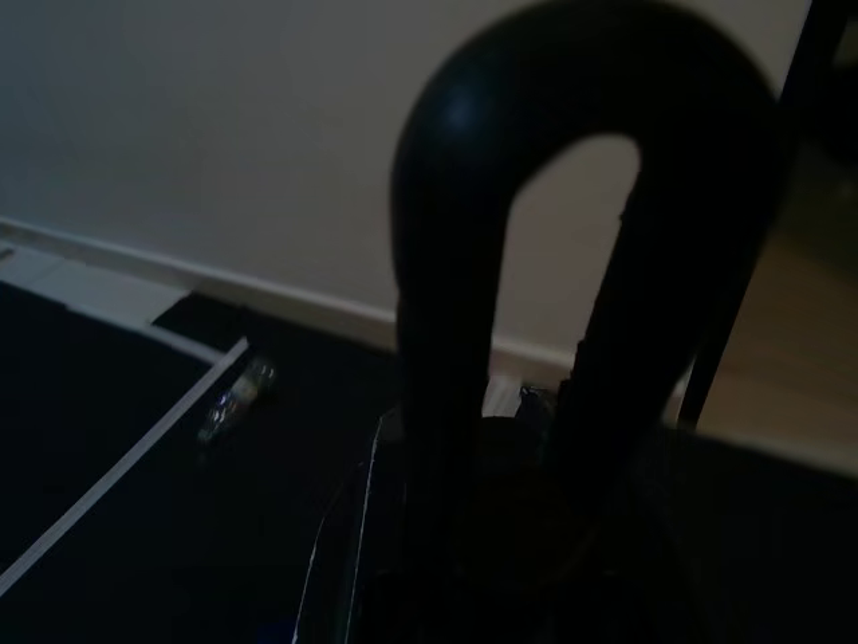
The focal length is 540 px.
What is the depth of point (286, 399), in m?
0.987
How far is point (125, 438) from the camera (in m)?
0.969
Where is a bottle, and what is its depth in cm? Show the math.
Location: (258, 379)
Edge pixels: (199, 442), (271, 363)
Size in the image = sqrt((271 - 199)**2 + (442 - 363)**2) = 107 px
Physical size ~ 18.0 cm
Depth = focal length * physical size / size in the image = 540 * 18.0 / 107 = 90.8 cm
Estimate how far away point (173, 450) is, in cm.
93.6
